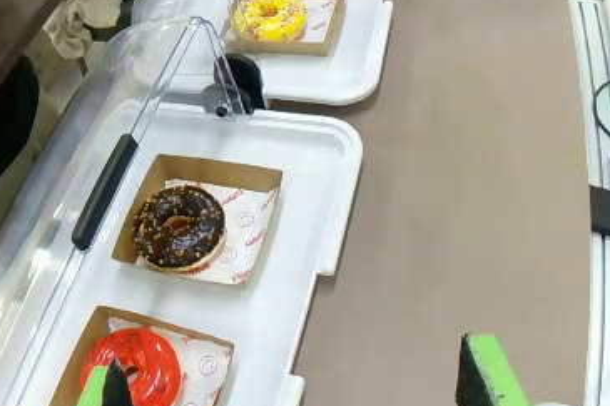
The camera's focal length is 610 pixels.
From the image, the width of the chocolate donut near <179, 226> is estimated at 8.9 centimeters.
